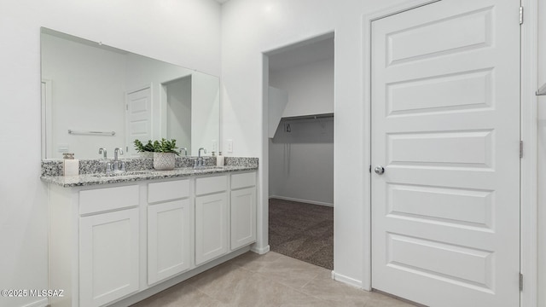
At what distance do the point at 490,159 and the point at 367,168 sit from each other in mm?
735

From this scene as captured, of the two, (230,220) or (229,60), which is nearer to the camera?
(230,220)

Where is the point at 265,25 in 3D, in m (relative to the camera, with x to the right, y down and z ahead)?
(-0.07, -1.29, 2.67)

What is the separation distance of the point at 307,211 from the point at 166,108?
9.70 feet

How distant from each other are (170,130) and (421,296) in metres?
2.49

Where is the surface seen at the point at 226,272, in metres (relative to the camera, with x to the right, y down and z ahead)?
(-0.41, 1.04, 2.34)

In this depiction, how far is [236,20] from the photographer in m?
2.91

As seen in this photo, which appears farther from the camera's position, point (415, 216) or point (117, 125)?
point (117, 125)

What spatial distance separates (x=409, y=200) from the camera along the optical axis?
1.87 m

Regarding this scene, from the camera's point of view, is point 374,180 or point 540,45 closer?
point 540,45

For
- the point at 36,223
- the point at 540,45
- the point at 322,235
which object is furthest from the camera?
the point at 322,235

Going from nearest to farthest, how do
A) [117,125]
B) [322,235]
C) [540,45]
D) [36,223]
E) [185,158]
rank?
1. [540,45]
2. [36,223]
3. [117,125]
4. [185,158]
5. [322,235]

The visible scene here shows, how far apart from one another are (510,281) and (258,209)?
1.99 meters

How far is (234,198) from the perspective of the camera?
2521 mm

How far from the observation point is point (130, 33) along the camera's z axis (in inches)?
88.7

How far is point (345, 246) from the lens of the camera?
217 centimetres

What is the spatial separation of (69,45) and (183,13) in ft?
3.65

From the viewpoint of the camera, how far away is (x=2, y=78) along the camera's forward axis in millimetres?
1636

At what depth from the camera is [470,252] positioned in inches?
65.2

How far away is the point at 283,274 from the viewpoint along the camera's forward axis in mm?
2303

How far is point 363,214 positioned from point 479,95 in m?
1.08

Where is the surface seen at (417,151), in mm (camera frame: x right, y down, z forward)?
(992, -15, 1826)

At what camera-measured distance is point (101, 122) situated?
7.00ft
